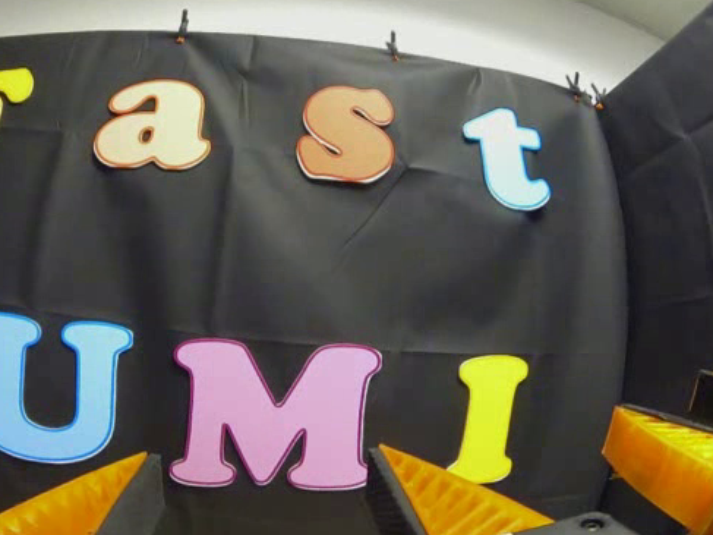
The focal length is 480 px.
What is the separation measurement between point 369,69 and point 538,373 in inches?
35.26

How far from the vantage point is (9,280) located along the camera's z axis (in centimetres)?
73.9

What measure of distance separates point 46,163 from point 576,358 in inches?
51.04

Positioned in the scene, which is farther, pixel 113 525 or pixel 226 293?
pixel 226 293

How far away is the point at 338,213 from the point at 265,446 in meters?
0.529

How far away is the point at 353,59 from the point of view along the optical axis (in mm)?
1068

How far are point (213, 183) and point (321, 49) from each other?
0.517 m

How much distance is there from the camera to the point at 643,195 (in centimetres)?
111.1

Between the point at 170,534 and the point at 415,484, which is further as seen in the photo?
the point at 170,534

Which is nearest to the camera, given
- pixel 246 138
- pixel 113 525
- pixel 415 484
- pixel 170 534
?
pixel 113 525

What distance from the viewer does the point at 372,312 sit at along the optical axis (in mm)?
886

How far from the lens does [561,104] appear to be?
123.2cm

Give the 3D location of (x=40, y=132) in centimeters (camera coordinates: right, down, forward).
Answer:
(-71.2, -35.6, 83.9)

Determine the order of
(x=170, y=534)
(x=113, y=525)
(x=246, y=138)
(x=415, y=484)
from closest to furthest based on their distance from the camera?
(x=113, y=525) < (x=415, y=484) < (x=170, y=534) < (x=246, y=138)

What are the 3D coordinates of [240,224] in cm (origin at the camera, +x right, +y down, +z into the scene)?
(-22.2, -9.3, 87.1)

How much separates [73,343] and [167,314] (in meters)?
0.197

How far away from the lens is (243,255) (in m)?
0.857

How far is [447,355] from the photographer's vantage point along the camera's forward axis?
35.36 inches

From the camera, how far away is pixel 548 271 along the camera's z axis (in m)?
1.020

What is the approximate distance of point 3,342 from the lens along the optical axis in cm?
69.5

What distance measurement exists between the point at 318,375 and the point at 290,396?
0.066m

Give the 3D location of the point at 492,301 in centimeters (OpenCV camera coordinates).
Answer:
(29.3, 8.1, 95.9)

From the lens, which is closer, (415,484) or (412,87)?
(415,484)
